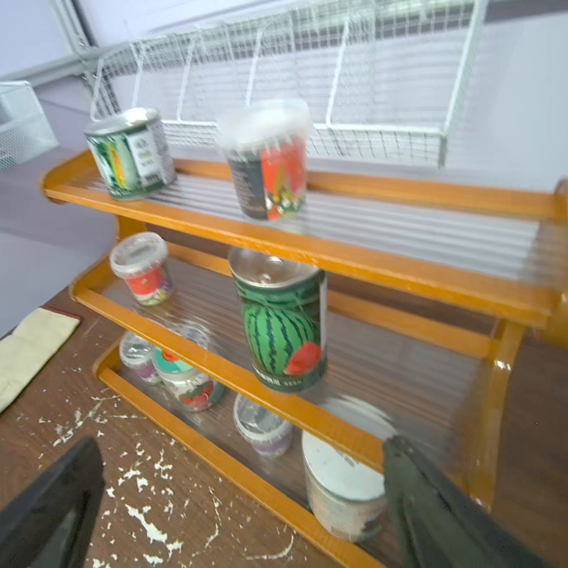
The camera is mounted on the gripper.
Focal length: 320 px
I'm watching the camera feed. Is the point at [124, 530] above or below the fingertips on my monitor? Below.
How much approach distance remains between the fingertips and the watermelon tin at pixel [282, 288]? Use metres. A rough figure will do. 0.13 m.
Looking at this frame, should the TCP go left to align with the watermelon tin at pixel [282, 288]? Nope.
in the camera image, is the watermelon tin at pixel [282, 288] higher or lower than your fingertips Higher.
